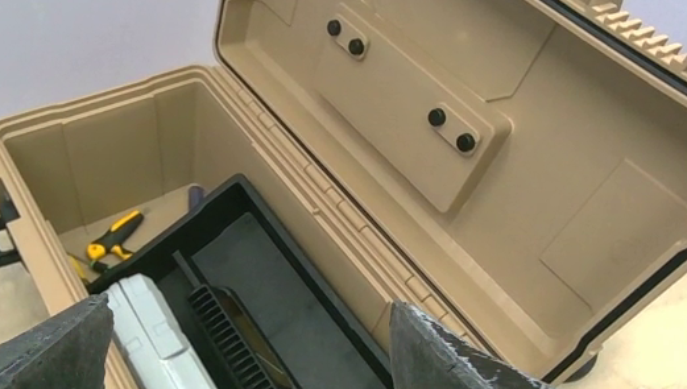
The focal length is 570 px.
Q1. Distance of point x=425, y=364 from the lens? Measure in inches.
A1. 4.4 in

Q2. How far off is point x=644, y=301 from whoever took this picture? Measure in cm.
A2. 32.6 cm

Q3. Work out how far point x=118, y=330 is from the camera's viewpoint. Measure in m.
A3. 0.399 m

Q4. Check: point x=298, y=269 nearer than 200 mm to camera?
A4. Nope

